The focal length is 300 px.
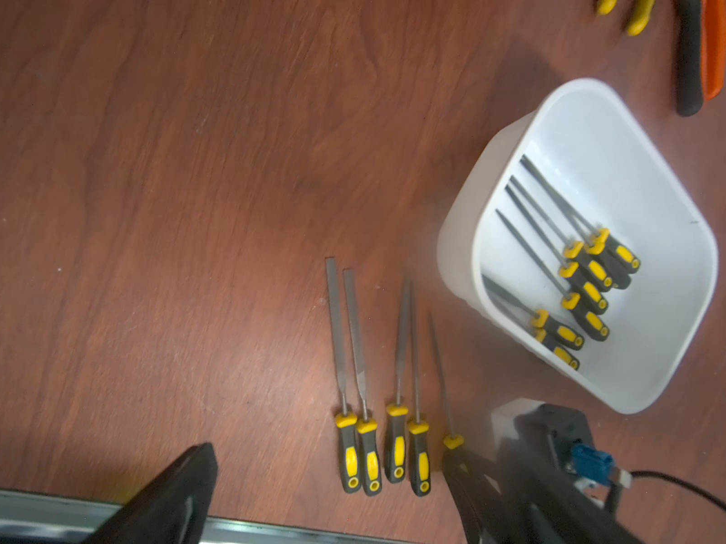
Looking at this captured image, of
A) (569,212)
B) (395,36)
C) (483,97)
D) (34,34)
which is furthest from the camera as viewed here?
(569,212)

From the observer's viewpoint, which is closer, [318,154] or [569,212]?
[318,154]

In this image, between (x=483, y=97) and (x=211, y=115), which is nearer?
(x=211, y=115)

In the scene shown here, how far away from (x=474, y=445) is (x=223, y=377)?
0.237 m

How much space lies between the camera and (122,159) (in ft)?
0.597

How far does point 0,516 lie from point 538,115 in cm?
40.1

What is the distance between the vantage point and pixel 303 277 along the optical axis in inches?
8.80

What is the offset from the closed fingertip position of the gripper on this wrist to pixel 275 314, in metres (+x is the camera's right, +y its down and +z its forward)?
(-0.062, -0.023, 0.126)

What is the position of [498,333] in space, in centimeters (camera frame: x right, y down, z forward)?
(12.7, 5.5, 28.7)

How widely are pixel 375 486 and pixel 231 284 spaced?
0.632 ft

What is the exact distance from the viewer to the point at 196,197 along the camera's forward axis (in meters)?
0.196

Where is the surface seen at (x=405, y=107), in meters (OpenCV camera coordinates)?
(0.032, -0.116, 0.235)

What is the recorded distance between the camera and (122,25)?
0.578 ft

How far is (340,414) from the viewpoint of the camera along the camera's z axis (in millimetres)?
242

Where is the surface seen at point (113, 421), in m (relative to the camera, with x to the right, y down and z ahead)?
(-0.163, 0.092, 0.194)

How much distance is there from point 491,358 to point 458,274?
0.116m

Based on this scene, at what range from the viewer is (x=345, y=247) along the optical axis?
23.1 centimetres

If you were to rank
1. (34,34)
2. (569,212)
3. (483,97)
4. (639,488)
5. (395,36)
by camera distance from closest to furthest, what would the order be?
1. (34,34)
2. (395,36)
3. (483,97)
4. (569,212)
5. (639,488)

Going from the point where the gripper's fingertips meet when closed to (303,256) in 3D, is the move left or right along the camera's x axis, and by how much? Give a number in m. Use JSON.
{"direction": "left", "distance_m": 0.042}

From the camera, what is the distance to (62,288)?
179 millimetres

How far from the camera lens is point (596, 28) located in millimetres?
284

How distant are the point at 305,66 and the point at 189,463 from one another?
0.724 feet

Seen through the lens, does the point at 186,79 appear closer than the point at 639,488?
Yes

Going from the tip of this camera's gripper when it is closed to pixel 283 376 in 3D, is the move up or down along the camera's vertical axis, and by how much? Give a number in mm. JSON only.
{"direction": "down", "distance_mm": 21}

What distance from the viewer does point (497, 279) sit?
0.277 m

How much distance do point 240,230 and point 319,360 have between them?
0.106 m

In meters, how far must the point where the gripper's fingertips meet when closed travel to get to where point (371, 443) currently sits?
0.170
